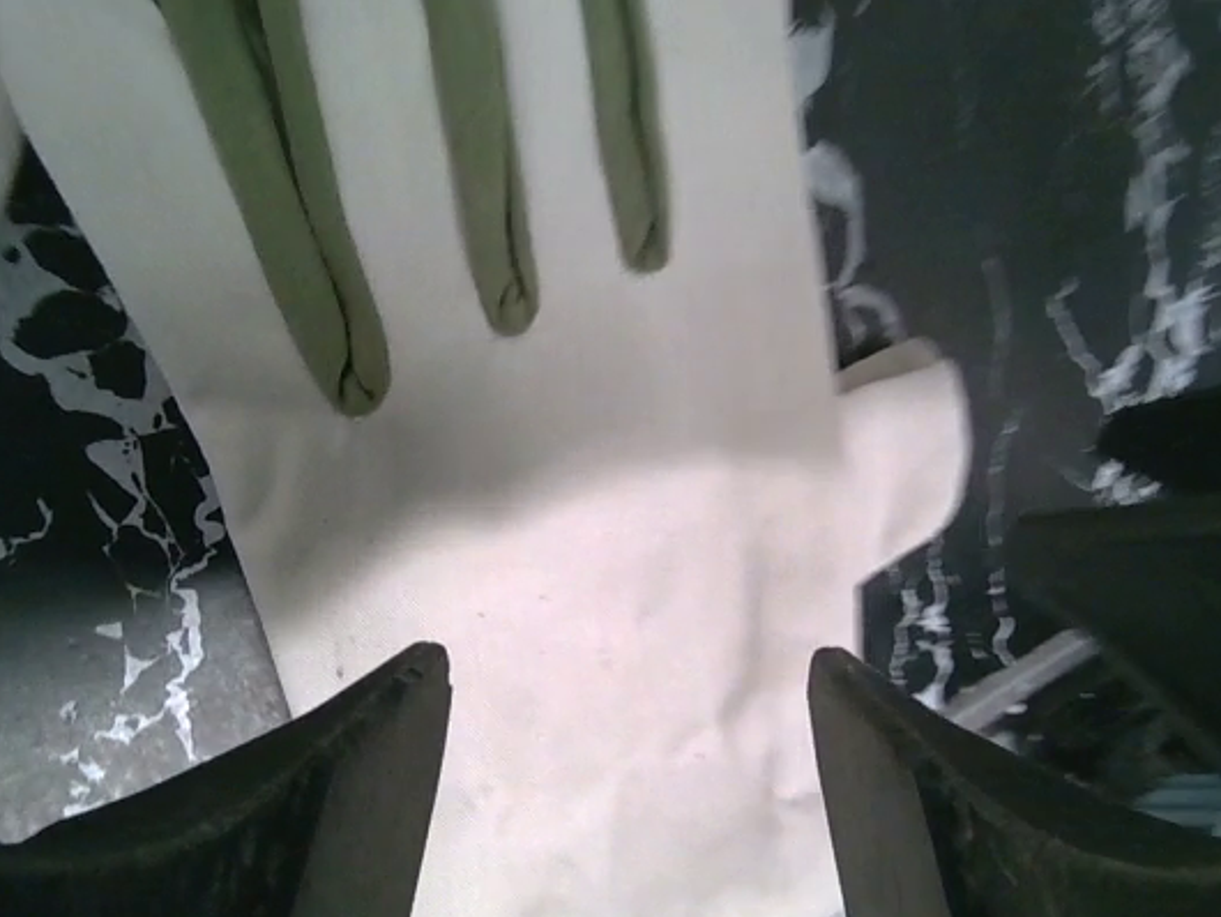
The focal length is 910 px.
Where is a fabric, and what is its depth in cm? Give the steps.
Pixel: (607, 498)
Opposite edges: (232, 530), (818, 284)
Size in pixels = √((818 − 232)² + (530 − 284)²) = 636 px
Physical size ≈ 15.1 cm
Distance from the camera = focal length × physical size / size in pixels = 910 × 15.1 / 636 = 21.6 cm
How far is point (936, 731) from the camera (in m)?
0.103
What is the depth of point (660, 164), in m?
0.204
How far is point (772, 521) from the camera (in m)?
0.237
